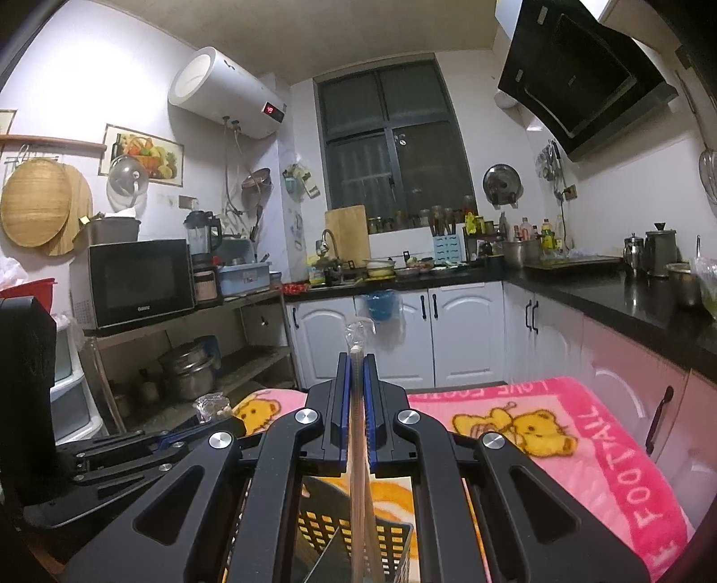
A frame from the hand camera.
Which of these is closer to the viewer: the surface at [139, 419] or the surface at [169, 115]?
The surface at [139, 419].
which is nearer, the surface at [456, 310] or the surface at [270, 419]
The surface at [270, 419].
Length of the straight line joining the surface at [305, 461] and the surface at [456, 310]?
143.0 cm.
I'm wondering how far the surface at [169, 115] is from the surface at [557, 145].
237.6 cm.
Tell me how far into the scene the surface at [455, 367] sits, measured from the camera.
144.1 cm.
Which one is more distant from the lens: the surface at [305, 461] or the surface at [557, 145]?
The surface at [557, 145].
Give an estimate of the distance between the surface at [455, 367] and the surface at [139, 419].
155.9 cm.
